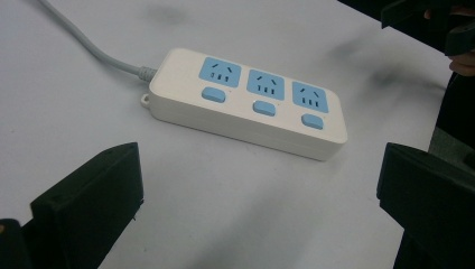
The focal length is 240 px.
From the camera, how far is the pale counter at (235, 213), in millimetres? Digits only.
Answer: 169
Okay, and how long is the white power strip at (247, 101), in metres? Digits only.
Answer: 0.165
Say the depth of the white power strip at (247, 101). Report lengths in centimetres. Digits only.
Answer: 19.9
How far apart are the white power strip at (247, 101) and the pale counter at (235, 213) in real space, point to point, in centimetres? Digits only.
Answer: 8.8
